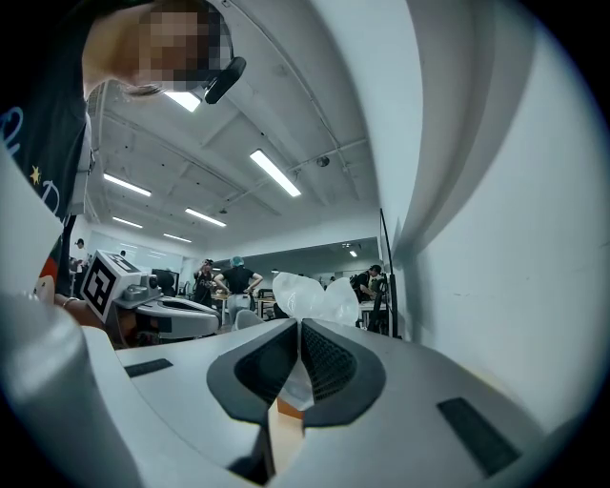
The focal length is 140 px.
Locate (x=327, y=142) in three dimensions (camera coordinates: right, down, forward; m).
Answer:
(0.391, -1.775, 2.119)

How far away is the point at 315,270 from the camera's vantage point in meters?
5.56

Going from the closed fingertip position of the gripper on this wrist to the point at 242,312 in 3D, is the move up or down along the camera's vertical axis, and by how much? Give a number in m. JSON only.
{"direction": "down", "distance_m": 0.749}

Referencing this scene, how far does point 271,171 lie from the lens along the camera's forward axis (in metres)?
2.15

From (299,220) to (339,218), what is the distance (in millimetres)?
1172

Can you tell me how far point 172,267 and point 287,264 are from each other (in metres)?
5.09

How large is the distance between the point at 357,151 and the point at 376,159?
63.6 centimetres

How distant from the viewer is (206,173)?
289.2 cm

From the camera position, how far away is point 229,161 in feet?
8.28

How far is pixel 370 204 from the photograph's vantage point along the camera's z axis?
10.610 feet

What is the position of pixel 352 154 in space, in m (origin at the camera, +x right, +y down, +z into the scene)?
(0.801, -1.545, 2.112)

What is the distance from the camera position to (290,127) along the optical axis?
1.87m

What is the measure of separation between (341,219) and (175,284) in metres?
3.89

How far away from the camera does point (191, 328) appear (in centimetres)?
12.6

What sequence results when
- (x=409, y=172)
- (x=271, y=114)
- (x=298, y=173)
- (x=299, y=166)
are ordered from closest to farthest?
(x=409, y=172) → (x=271, y=114) → (x=299, y=166) → (x=298, y=173)

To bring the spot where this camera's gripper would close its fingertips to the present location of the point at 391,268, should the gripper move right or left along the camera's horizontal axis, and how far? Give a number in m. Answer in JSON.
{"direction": "right", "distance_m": 0.688}

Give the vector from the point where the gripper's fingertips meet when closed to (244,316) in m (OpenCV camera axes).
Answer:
(-0.719, 0.796, 1.471)

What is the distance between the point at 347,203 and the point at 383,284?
8.275 ft

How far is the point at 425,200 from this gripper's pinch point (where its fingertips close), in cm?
91.2

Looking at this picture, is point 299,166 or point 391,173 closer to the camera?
point 391,173

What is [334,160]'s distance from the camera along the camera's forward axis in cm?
241.2

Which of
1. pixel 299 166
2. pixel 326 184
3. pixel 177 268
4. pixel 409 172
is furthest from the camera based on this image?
pixel 177 268

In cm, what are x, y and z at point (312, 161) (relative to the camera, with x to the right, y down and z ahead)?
(12.9, -141.4, 217.9)

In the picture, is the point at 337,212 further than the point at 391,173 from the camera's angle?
Yes

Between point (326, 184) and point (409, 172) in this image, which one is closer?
point (409, 172)

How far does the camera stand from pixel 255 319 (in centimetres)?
168.0

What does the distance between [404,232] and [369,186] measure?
2241 mm
